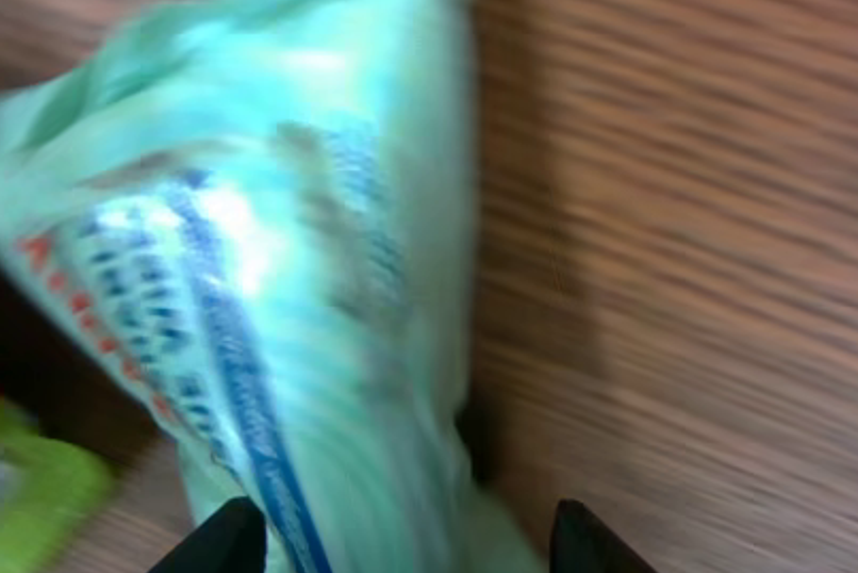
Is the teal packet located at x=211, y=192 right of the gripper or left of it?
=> To bring the tool in line with the teal packet located at x=211, y=192, nudge it left.
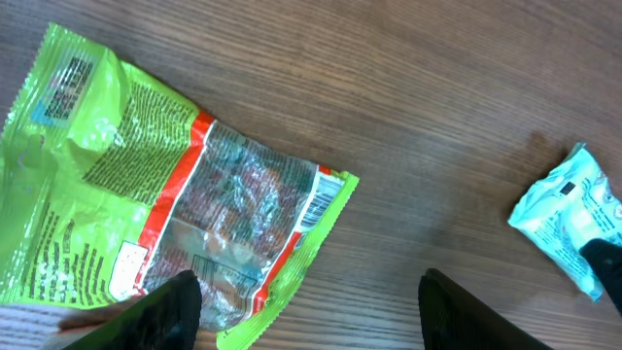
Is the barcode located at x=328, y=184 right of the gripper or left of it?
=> To bring the tool in line with the barcode located at x=328, y=184, nudge it right.
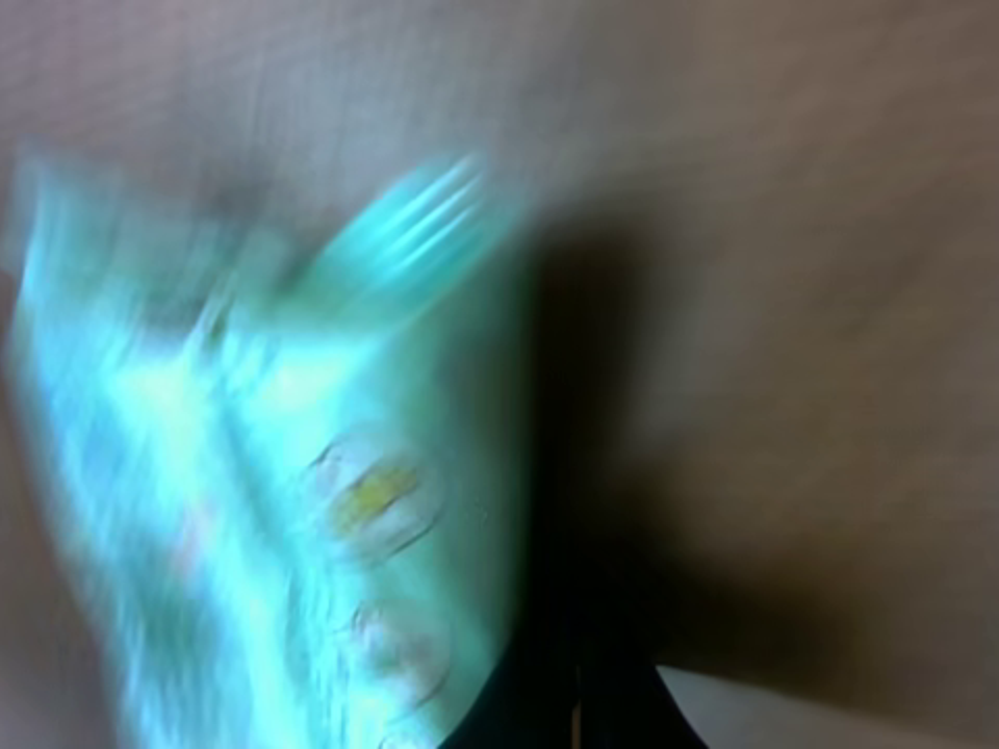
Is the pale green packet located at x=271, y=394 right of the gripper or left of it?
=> To bring the tool in line with the pale green packet located at x=271, y=394, nudge it left.
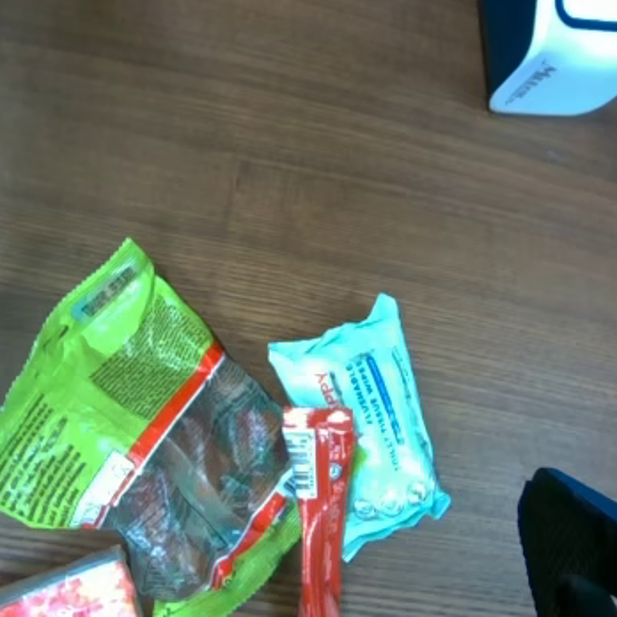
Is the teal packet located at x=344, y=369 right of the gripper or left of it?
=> To bring the tool in line with the teal packet located at x=344, y=369, nudge it right.
